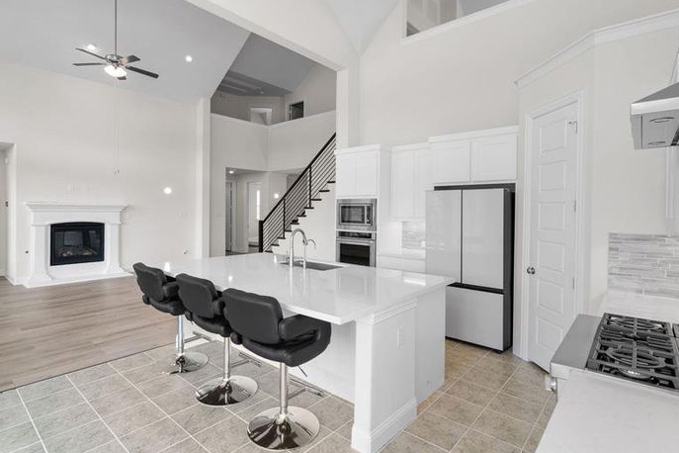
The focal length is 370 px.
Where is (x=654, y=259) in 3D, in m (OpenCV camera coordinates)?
(2.08, 0.21, 2.49)

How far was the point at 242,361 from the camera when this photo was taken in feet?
11.7

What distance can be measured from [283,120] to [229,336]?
984 cm

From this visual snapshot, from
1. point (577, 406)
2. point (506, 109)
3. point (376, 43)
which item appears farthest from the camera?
point (376, 43)

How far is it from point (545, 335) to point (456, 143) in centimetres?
228

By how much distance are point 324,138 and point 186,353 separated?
634cm

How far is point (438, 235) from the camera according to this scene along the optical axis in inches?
171

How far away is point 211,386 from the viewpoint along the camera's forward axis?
10.1ft

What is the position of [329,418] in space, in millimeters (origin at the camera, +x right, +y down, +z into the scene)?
(-71, 1350, 2677)

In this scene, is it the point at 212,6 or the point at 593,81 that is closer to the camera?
the point at 593,81

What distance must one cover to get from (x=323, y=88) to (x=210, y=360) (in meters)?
8.35

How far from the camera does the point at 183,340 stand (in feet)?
11.7

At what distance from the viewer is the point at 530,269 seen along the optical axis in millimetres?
3684

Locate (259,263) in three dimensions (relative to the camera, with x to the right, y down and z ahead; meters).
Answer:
(-0.80, 0.36, 3.72)

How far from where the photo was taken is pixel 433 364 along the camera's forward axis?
9.87 feet

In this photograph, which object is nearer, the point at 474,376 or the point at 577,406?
the point at 577,406

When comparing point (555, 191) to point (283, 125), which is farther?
point (283, 125)

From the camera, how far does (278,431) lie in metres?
2.46

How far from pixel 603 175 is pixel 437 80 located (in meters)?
3.11

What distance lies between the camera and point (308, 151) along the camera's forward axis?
928 cm

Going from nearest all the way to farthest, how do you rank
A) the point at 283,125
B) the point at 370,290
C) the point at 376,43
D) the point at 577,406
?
the point at 577,406, the point at 370,290, the point at 376,43, the point at 283,125

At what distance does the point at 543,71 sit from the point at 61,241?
8.28m

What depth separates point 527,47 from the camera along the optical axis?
14.9ft
